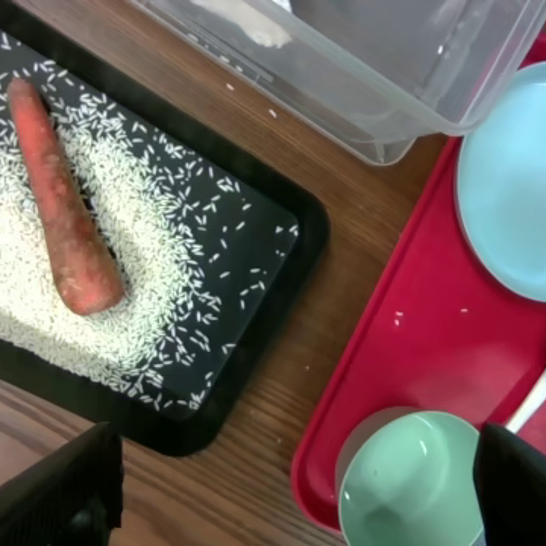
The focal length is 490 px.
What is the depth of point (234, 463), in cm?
35.5
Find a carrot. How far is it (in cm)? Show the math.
Position in the image: (87, 279)
Edge pixels: (11, 111), (101, 309)
Span in the image = √((101 - 11)² + (309 - 111)²) = 217 px
Physical span ≈ 12.9 cm
Depth = focal length · physical span / span in the image = 490 · 12.9 / 217 = 29.1 cm
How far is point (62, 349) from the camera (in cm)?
31.6
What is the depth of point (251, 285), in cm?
34.5
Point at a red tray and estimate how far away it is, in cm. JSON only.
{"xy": [455, 343], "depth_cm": 38.8}
